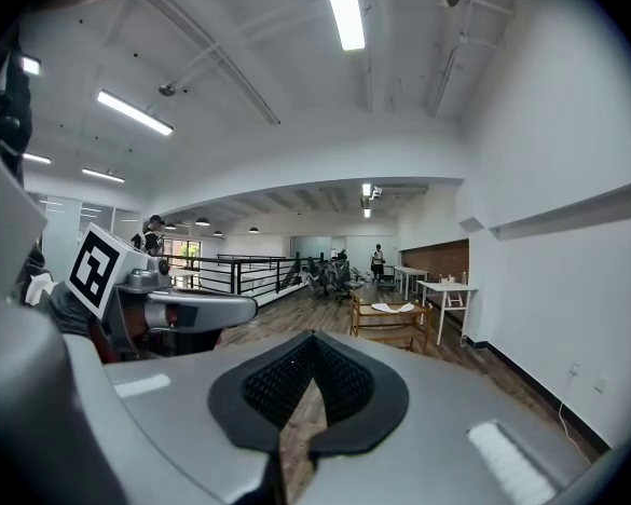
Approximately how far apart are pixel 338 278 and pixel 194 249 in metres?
4.622

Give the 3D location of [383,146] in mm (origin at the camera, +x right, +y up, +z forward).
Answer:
(916, 1428, 1869)

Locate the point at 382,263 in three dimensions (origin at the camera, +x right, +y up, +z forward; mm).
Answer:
(2243, -383, 5235)

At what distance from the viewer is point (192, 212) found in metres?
4.621

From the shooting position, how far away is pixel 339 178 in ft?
6.713

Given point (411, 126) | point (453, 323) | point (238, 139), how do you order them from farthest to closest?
point (238, 139)
point (453, 323)
point (411, 126)

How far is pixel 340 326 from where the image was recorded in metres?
2.501

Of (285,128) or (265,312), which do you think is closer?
(285,128)

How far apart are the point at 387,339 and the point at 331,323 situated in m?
1.560

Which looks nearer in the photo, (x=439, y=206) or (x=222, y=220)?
(x=439, y=206)

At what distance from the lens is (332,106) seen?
206.4 centimetres

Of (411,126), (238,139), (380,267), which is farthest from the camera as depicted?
(380,267)

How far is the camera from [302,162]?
2.220 m

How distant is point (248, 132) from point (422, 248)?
5.157 meters

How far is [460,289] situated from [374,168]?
1.857m

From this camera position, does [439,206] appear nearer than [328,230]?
Yes

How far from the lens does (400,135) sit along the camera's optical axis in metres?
1.789

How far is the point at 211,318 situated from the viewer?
0.124m

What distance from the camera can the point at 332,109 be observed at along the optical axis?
207.3 cm

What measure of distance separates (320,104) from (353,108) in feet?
1.695

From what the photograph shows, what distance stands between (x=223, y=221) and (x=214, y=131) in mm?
3508

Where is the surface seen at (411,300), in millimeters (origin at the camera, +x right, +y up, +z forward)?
(2509, -1262, 3825)

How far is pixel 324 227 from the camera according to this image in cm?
572.0
